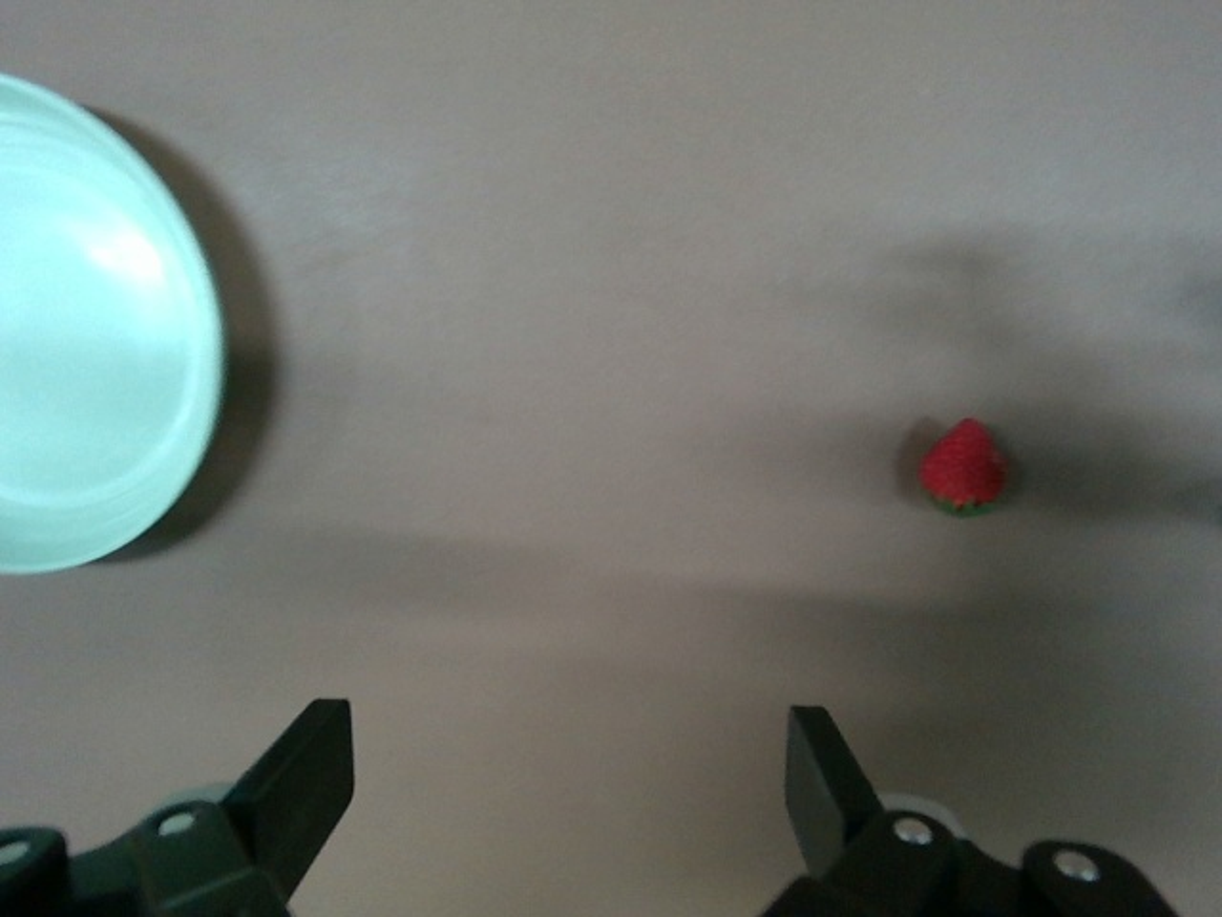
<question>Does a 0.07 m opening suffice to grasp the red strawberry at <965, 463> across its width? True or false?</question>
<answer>True.</answer>
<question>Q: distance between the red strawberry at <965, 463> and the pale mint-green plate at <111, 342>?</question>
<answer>0.356 m.</answer>
